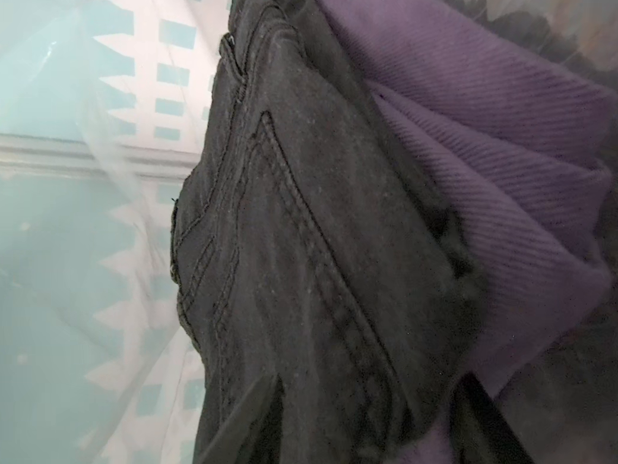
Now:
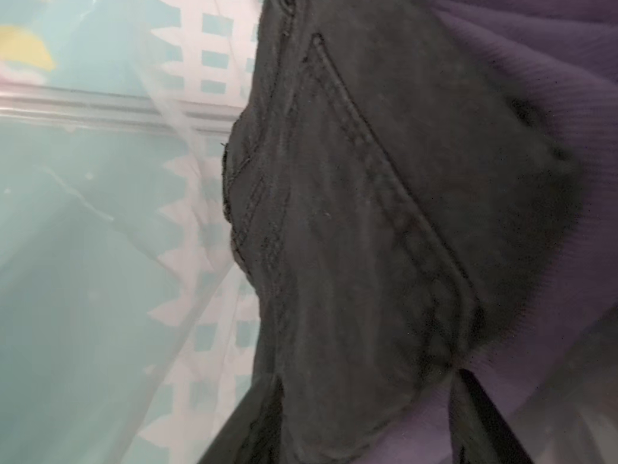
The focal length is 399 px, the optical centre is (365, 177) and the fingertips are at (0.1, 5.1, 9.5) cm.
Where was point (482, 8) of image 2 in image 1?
[416, 104]
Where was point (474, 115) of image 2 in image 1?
[393, 229]
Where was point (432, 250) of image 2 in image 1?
[367, 346]
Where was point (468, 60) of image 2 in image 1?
[391, 173]
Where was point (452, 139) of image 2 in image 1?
[379, 245]
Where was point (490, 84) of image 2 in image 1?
[410, 197]
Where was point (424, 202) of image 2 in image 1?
[361, 298]
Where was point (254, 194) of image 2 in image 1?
[203, 257]
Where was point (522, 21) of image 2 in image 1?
[447, 125]
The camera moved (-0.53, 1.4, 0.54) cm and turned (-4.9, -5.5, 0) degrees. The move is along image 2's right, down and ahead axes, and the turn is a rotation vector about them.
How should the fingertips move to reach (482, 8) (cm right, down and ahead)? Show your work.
Match in image 1: (416, 104)
Lens distortion: small, but non-square pixels can throw off triangulation
Depth ≈ 10.1 cm
Right of the camera ≈ 3.0 cm
Down from the camera ≈ -4.0 cm
Offset = (right, down, depth) − fingertips = (3.0, -4.0, 10.1) − (0.1, 5.1, 9.5) = (2.9, -9.1, 0.6) cm
Would closing now pinch that exact spot? no
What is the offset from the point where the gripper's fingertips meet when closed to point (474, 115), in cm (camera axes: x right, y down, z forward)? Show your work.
Match in image 1: (393, 229)
Lens distortion: small, but non-square pixels can throw off triangulation
Depth ≈ 8.3 cm
Right of the camera = (x − centre x) × depth / focal length = (474 − 365) × 8.3 / 399 = 2.3 cm
Down from the camera = (y − centre y) × depth / focal length = (115 − 177) × 8.3 / 399 = -1.3 cm
Offset = (right, down, depth) − fingertips = (2.3, -1.3, 8.3) − (0.1, 5.1, 9.5) = (2.2, -6.4, -1.2) cm
Would closing now pinch that exact spot? no
